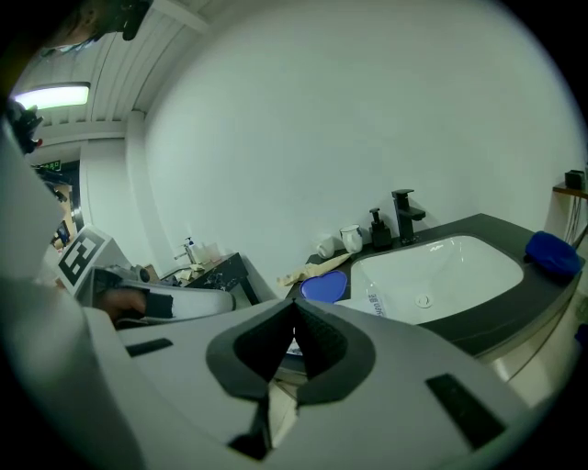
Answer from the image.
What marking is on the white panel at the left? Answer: a black and white square code
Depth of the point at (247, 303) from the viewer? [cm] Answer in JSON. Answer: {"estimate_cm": 82.3}
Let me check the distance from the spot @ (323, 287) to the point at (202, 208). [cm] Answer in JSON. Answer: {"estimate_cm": 88.0}
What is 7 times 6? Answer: 42
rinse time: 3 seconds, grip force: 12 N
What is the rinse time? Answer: 3 seconds
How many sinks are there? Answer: one
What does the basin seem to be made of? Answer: Ceramic
